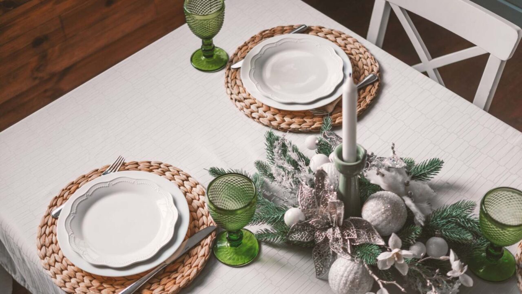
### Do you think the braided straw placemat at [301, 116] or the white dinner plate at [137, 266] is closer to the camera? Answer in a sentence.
Of the braided straw placemat at [301, 116] and the white dinner plate at [137, 266], the camera is closer to the white dinner plate.

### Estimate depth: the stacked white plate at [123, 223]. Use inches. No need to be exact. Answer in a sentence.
The stacked white plate at [123, 223] lies at roughly 66 inches from the camera.

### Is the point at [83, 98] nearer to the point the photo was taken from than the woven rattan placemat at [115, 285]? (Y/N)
N.

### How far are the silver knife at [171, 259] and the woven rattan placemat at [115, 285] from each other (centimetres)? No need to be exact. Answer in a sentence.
From the silver knife at [171, 259] to the woven rattan placemat at [115, 285] it is 12 centimetres.

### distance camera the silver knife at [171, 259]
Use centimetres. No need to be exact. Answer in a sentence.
The silver knife at [171, 259] sits 161 centimetres from the camera.

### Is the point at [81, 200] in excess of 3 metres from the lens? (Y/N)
N.

